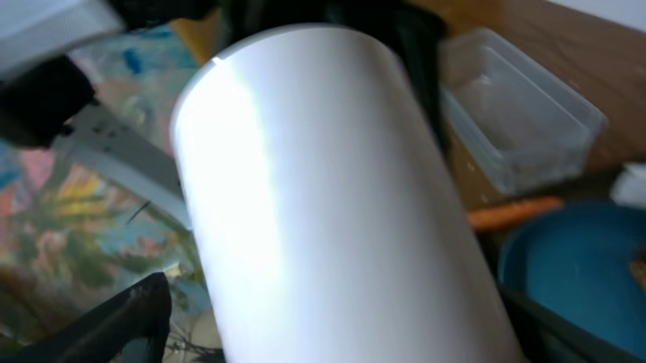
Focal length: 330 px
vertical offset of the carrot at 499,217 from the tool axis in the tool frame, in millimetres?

It's 153 millimetres down in the gripper's frame.

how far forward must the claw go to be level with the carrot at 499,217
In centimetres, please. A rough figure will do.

Close to 30 centimetres.

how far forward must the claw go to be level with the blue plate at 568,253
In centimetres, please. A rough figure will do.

Close to 24 centimetres.

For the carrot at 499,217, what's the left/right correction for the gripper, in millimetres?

Something like 235 millimetres right.

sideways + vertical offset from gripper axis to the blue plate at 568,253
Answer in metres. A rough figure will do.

Shift 0.29 metres right and 0.17 metres down.

